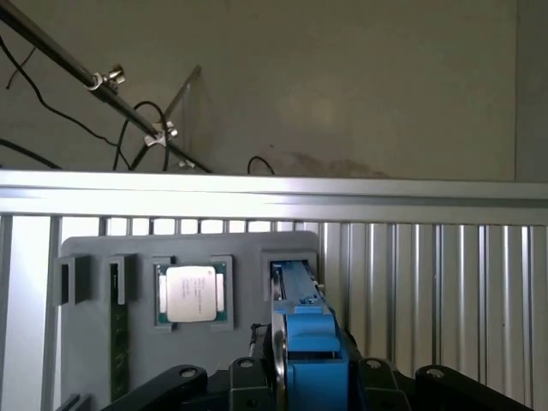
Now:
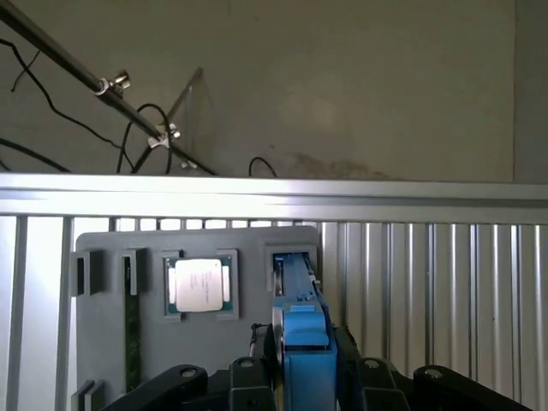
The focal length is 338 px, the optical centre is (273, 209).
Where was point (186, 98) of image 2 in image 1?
[183, 96]
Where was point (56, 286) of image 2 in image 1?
[42, 290]
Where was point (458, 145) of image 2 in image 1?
[459, 144]
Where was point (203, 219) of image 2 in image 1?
[199, 219]
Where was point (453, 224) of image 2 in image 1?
[461, 225]
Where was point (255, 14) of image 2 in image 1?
[253, 11]
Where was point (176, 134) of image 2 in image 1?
[174, 133]
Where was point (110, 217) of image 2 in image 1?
[101, 217]
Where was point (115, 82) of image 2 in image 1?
[109, 77]
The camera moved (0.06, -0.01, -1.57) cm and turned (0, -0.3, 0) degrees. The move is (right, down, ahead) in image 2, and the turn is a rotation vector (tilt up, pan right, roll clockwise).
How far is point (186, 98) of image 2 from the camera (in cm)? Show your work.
Match in image 1: (183, 96)
Lens distortion: small
With the camera's turn undone = (183, 96) rotated by (0, 0.3, 0) degrees = (185, 96)
Disparity in y = 96 - 98 = -2 px, too small to triangulate
Depth by eye ≈ 115.5 cm
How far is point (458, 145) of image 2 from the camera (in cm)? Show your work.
Match in image 1: (459, 144)
Lens distortion: small
With the camera's turn undone = (459, 144) rotated by (0, 0.3, 0) degrees = (461, 144)
Disparity in x = 461 - 458 = 3 px, too small to triangulate
Depth by eye ≈ 119.7 cm
